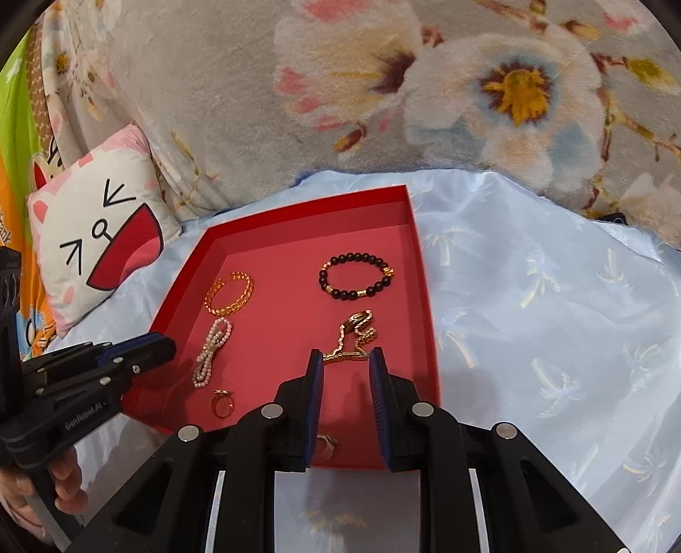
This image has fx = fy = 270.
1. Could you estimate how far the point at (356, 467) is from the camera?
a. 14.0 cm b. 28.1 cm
a. 14.0 cm
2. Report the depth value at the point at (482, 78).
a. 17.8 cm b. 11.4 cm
a. 17.8 cm
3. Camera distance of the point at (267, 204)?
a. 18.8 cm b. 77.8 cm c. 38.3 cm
c. 38.3 cm
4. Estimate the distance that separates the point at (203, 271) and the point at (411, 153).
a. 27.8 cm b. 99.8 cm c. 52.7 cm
a. 27.8 cm
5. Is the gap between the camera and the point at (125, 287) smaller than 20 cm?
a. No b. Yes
a. No
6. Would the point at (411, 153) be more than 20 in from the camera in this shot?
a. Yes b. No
b. No
